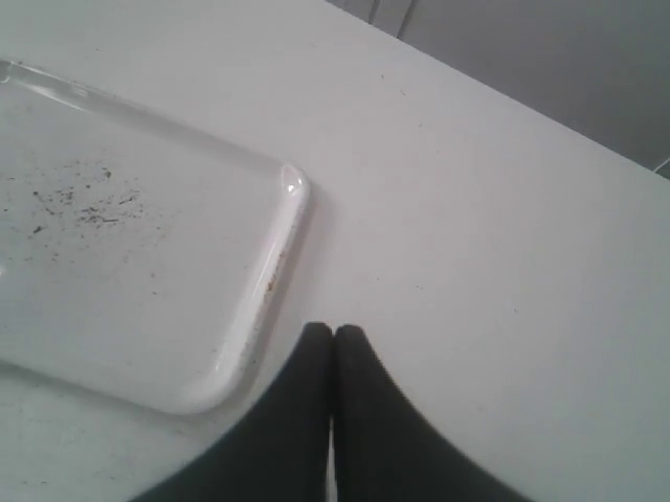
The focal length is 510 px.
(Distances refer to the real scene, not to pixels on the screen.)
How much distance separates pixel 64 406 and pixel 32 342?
0.040 metres

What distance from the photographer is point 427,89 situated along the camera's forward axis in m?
0.495

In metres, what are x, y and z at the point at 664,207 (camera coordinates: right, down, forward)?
(0.304, -0.020, 0.479)

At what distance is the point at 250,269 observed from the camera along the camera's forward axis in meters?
0.339

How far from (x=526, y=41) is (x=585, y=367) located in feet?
2.332

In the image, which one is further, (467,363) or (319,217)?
(319,217)

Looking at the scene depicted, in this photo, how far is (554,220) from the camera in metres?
0.435

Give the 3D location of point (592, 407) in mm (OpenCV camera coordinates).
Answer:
(171, 118, 345)

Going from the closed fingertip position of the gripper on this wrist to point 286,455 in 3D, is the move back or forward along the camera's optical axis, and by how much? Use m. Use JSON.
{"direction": "back", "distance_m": 0.052}

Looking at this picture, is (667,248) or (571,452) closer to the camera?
(571,452)

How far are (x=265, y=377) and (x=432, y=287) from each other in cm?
13.6

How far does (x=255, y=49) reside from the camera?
468 mm

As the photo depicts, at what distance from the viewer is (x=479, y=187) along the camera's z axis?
0.436m

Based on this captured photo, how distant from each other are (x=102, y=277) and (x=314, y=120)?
0.211 metres

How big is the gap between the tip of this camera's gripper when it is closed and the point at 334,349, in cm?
1.9

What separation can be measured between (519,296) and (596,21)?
66.1 cm

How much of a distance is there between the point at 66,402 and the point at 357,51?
0.386 metres

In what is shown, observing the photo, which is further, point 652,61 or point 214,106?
point 652,61

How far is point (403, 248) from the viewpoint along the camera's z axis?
0.381 m

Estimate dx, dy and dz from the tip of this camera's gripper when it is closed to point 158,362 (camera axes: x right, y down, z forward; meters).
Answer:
(-0.098, 0.043, 0.172)

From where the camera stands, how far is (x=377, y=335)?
0.336 meters

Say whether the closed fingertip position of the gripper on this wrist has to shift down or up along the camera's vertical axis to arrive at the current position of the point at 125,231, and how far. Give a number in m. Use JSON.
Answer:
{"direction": "up", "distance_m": 0.030}

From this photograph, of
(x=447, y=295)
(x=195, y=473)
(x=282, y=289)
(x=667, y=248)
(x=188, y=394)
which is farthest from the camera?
(x=667, y=248)

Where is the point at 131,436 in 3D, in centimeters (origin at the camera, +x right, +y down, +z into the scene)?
(-10.5, 10.8, 27.0)

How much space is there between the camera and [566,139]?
0.503 metres

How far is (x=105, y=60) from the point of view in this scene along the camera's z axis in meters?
0.416

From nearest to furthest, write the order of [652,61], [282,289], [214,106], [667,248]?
1. [282,289]
2. [214,106]
3. [667,248]
4. [652,61]
